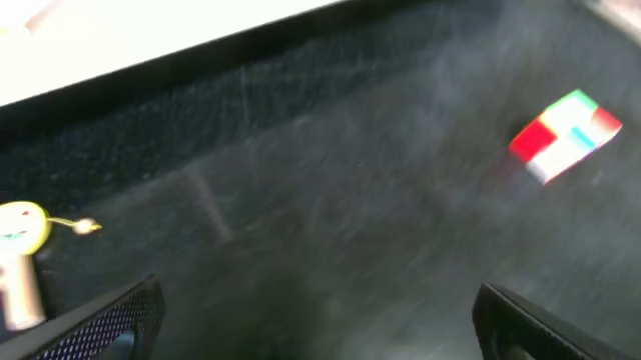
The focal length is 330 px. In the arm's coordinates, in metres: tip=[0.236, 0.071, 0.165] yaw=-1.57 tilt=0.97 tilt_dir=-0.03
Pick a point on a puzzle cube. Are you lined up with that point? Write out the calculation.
Puzzle cube: pixel (575, 126)
Spot straight below the gripper: (309, 322)
Gap right in the picture ≈ 0.234 m
Gap up in the picture ≈ 0.168 m
Picture right, in the arm's axes = (cos(yaw), sin(yaw)) = (cos(-1.57), sin(-1.57)) = (0.001, -1.000)
Picture up, in the arm's axes = (-sin(yaw), cos(yaw)) = (1.000, 0.001)
Move = gap right * picture right + gap up * picture up = 0.234 * (0.001, -1.000) + 0.168 * (1.000, 0.001) = (0.168, -0.234) m
Target = tip + move = (0.236, 0.071) + (0.168, -0.234) = (0.404, -0.163) m
Length of the move = sqrt(0.168^2 + (-0.234)^2) = 0.288 m
Lined up (within 0.02 m)? 0.288 >= 0.02, so no
